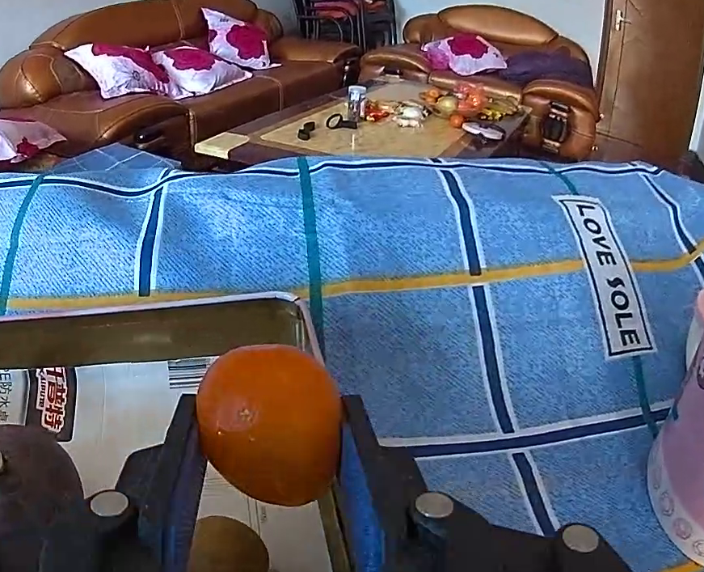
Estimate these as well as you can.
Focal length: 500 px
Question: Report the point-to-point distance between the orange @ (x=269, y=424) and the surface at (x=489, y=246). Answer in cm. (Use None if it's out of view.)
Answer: about 17.0 centimeters

